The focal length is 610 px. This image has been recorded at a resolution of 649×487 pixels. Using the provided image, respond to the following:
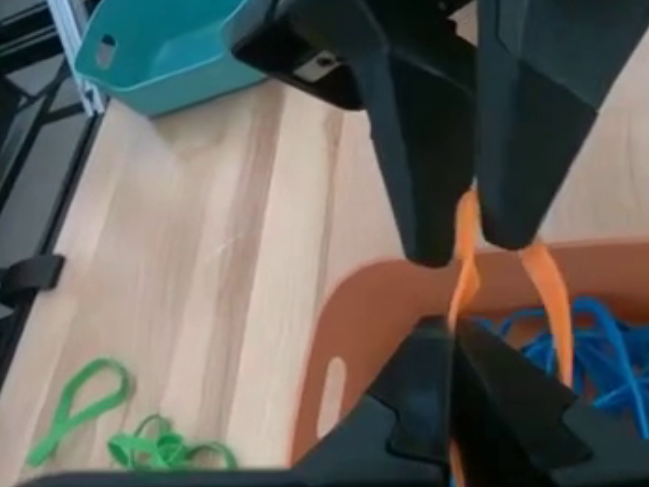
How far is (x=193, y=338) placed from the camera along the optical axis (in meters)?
0.350

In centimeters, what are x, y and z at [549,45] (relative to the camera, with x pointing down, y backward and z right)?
(-4.0, -11.7, 4.5)

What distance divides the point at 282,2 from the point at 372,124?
6.2 centimetres

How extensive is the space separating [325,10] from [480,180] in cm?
7.1

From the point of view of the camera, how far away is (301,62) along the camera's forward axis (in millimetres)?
209

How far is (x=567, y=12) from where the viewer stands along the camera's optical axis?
0.390ft

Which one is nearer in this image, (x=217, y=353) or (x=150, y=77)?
(x=217, y=353)

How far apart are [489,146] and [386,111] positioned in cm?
3.6

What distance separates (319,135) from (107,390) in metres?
0.195

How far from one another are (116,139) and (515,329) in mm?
369

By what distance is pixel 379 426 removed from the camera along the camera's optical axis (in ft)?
0.217

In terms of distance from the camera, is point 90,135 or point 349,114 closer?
point 349,114

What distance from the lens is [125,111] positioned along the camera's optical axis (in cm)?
50.9

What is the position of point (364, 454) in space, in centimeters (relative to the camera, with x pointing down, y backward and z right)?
(2.1, -6.0, 0.4)

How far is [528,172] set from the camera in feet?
0.383

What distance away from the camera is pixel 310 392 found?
0.755 ft

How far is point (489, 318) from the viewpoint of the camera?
0.812ft

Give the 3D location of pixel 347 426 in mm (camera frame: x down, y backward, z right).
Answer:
(20, -67, 3)

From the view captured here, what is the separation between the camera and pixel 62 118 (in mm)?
2331

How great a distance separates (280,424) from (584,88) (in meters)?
0.223

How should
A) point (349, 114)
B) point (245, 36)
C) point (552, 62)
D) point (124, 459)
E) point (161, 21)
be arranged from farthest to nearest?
point (161, 21) > point (349, 114) > point (124, 459) > point (245, 36) > point (552, 62)

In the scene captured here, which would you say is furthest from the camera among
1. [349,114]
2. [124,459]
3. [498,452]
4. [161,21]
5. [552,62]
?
[161,21]
